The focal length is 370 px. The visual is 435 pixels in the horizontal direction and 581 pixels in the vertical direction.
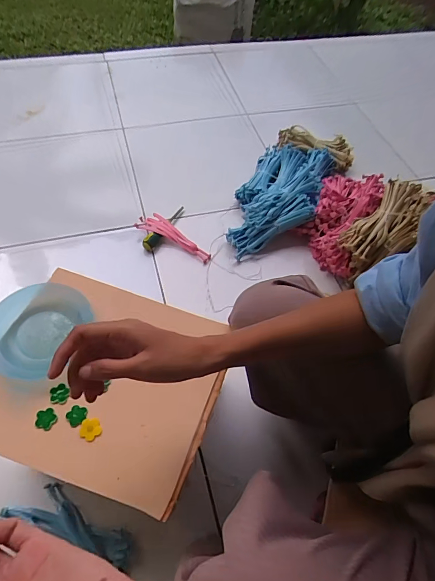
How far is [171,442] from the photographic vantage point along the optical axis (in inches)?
16.81

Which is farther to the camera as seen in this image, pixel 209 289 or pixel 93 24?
pixel 93 24

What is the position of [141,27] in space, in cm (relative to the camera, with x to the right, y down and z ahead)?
(-38.7, -134.3, 189.4)

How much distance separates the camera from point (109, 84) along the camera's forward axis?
1.241m

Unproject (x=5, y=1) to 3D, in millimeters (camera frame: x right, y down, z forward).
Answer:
(-1050, -1429, 1836)

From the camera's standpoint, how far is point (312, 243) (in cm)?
85.2

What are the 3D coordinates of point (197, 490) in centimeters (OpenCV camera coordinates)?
(-3.4, 33.1, 61.5)

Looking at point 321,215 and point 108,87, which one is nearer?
point 321,215

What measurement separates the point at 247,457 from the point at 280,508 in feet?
1.087

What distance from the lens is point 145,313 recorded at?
506 millimetres

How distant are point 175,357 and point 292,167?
74.2cm

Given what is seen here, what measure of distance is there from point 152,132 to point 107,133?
0.429 ft

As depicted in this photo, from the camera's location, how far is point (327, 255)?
2.608 ft

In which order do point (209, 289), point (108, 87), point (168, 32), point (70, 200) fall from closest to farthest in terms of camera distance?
point (209, 289), point (108, 87), point (70, 200), point (168, 32)

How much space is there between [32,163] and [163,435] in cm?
107.6

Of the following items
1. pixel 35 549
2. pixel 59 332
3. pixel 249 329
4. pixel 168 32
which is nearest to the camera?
pixel 35 549

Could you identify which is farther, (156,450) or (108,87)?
(108,87)

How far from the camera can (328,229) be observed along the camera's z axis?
851 millimetres

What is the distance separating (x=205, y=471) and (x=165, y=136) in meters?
0.964

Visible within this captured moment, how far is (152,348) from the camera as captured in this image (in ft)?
1.003

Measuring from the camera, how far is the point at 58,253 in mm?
864

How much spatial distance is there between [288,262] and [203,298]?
8.79 inches

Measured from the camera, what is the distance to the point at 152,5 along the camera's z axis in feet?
6.388
